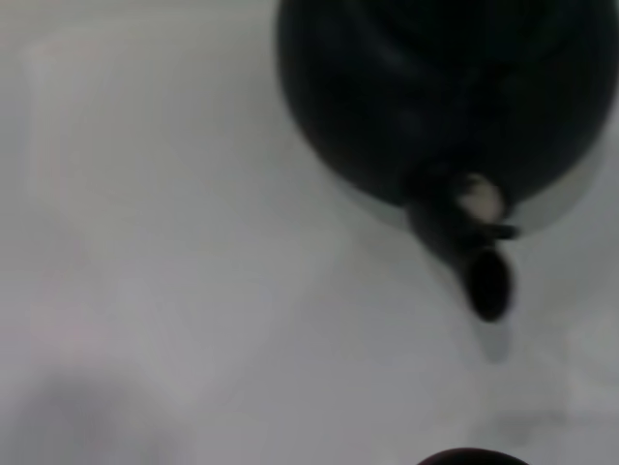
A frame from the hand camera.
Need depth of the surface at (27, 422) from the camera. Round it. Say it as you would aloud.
Twenty-one centimetres
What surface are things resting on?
They are on a plain, pale grey or white surface.
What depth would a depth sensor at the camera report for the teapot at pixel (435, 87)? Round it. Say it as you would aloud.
Eighteen centimetres
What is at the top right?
It is a dark teapot with its spout pointing toward the bottom of the picture.
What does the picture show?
A blurry close-up shows a dark, rounded teapot with a short spout on a pale surface, with the edge of another dark object at the bottom.
